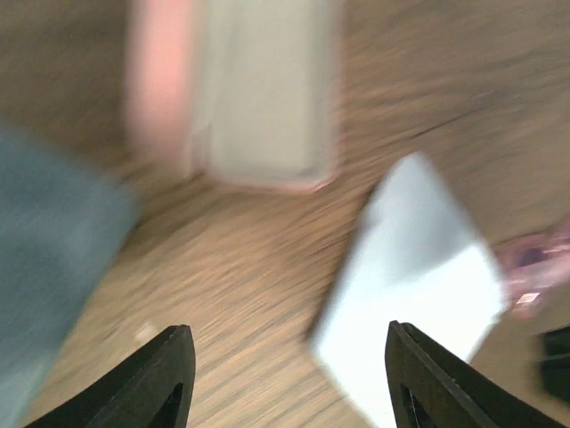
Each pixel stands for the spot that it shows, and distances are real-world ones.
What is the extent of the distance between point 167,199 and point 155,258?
0.093 ft

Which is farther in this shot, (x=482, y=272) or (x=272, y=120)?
(x=482, y=272)

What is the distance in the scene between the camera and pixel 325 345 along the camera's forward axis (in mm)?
196

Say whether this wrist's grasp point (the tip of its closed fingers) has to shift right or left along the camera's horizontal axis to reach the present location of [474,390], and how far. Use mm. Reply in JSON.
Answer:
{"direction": "right", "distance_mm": 31}

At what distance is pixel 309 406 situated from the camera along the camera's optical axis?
0.19 m

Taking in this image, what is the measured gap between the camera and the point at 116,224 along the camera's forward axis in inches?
6.13

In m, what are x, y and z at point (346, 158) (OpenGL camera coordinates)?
(0.034, 0.035, -0.207)

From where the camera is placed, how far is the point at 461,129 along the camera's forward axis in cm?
24.5

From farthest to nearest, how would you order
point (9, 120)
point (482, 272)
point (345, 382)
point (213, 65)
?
point (482, 272) > point (345, 382) > point (213, 65) > point (9, 120)

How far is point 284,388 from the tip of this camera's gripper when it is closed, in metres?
0.11

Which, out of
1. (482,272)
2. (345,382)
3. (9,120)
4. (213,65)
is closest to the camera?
(9,120)

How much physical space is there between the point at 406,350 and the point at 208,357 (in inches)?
4.61

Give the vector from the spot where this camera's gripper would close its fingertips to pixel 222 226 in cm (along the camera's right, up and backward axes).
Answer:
(-3.4, 3.0, -8.2)

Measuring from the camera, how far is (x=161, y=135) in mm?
167

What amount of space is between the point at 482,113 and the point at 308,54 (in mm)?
142

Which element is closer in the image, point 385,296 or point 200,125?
point 200,125

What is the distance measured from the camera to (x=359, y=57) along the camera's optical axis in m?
0.21

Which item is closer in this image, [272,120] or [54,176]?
[54,176]

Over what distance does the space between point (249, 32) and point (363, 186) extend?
10.7 centimetres

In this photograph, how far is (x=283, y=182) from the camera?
0.625ft

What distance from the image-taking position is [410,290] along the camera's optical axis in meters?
0.22

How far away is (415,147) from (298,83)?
0.291ft

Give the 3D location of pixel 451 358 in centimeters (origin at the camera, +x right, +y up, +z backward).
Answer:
(3.3, -2.9, -7.0)

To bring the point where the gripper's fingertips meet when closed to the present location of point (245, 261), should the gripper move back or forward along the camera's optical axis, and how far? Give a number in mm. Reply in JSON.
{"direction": "forward", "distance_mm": 85}

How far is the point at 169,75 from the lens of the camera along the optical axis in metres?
0.17

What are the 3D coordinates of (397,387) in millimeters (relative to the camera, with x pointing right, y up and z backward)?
(29, -44, -91)

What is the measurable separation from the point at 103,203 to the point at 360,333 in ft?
0.50
